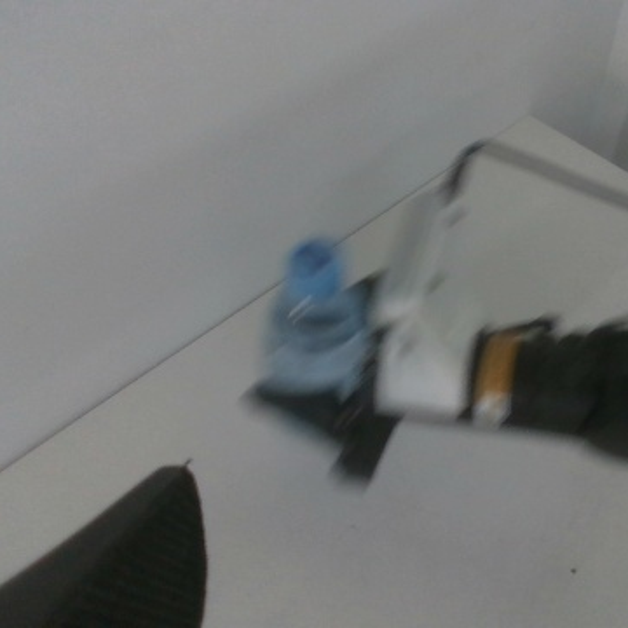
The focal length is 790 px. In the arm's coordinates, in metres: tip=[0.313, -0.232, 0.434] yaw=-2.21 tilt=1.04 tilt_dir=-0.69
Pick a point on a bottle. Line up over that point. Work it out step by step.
Bottle: at (318, 342)
Going straight down, the gripper lands: below the image
Gap right in the image ≈ -0.039 m
Gap up in the image ≈ 0.209 m
Image right, in the arm's axes = (cos(yaw), sin(yaw)) = (cos(-2.21), sin(-2.21)) = (-0.597, -0.803)
Image up, in the arm's axes = (-sin(yaw), cos(yaw)) = (0.803, -0.597)
Move = gap right × image right + gap up × image up = -0.039 × (-0.597, -0.803) + 0.209 × (0.803, -0.597) = (0.191, -0.093) m
Target = tip + move = (0.313, -0.232) + (0.191, -0.093) = (0.504, -0.325) m
Distance to move = √(0.191² + (-0.093)²) = 0.212 m
Lined up before moving (within 0.02 m)? 0.212 ≥ 0.02, so no
